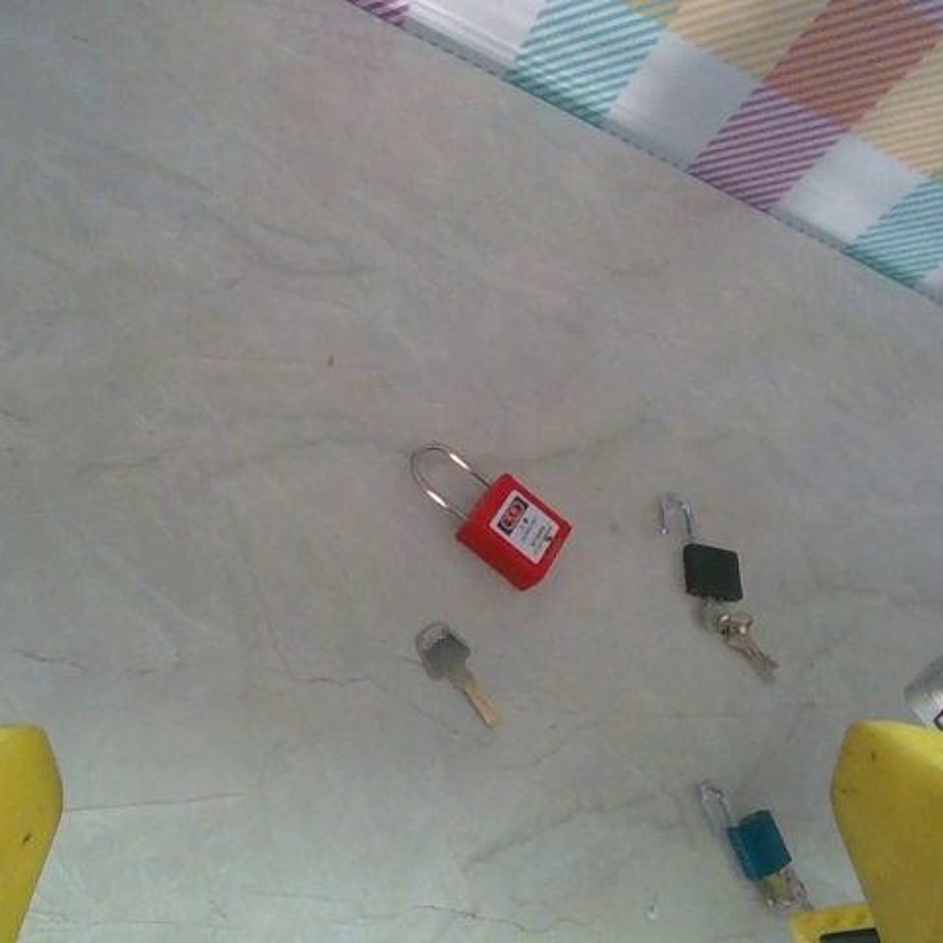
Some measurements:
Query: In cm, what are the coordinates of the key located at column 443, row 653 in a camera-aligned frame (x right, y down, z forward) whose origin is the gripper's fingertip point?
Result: 0.1, 4.7, 26.2
